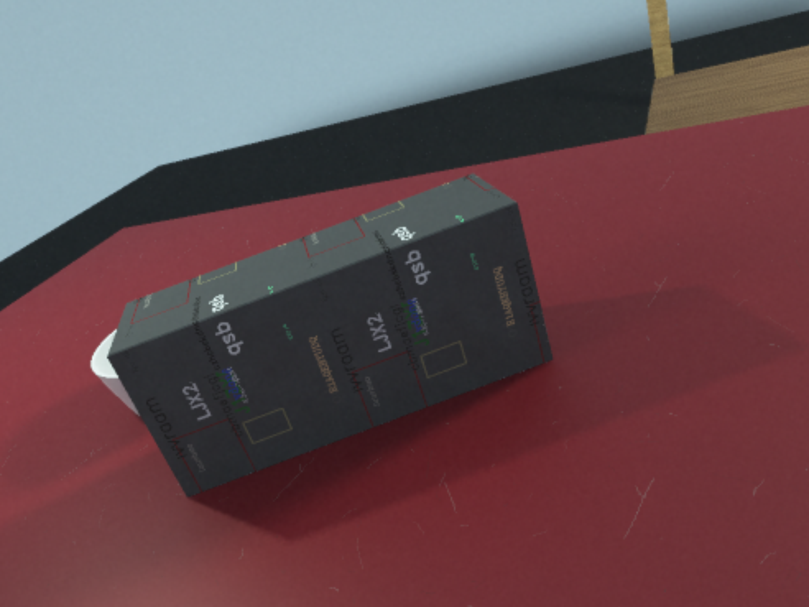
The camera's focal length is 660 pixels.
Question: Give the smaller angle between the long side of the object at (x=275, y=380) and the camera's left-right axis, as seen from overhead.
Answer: 14 degrees

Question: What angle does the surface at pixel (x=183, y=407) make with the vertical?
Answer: 0 degrees

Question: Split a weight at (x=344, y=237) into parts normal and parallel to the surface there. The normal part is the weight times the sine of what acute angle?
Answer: 90 degrees

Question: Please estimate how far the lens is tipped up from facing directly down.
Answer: 63 degrees

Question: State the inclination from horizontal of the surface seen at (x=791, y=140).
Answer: 0 degrees

